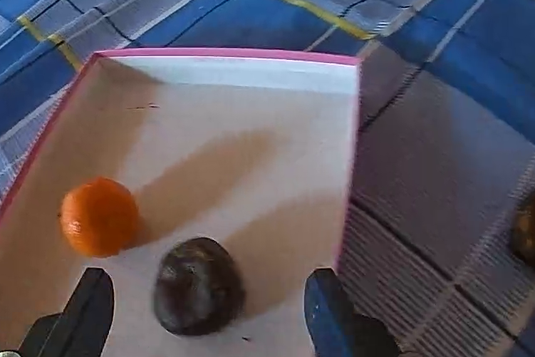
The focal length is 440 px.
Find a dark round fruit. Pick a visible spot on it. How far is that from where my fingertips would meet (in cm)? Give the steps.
Where the fingertips would meet: pixel (211, 280), depth ≈ 12.9 cm
Dark round fruit: pixel (199, 293), depth ≈ 18.6 cm
Forward = object depth - fingertip depth = 18.6 - 12.9 = 5.7 cm
Right of the fingertips ≈ -0.5 cm
Down from the fingertips ≈ 2.2 cm
Straight-line distance = √(forward² + right² + down²) = √(5.7² + (-0.5)² + 2.2²) = 6.1 cm
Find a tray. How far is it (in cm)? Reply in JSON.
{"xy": [235, 149], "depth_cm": 25.7}
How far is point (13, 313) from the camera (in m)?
0.229
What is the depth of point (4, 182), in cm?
29.1
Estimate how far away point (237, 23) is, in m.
0.330
